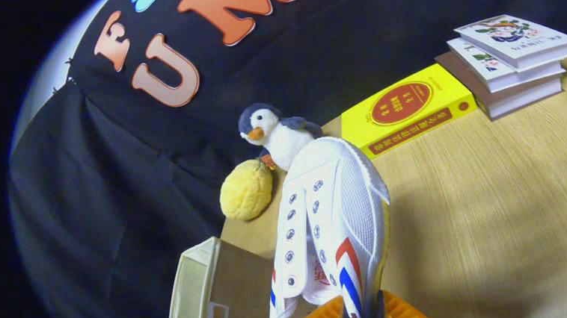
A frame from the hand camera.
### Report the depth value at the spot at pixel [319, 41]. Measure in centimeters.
60.8 centimeters

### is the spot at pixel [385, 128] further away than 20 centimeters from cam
yes

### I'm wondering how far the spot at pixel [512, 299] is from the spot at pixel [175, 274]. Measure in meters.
1.215 meters

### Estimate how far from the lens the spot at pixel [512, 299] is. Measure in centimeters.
12.1 centimeters

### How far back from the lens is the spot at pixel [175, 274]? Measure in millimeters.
964 millimeters

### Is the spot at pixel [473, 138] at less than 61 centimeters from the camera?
yes

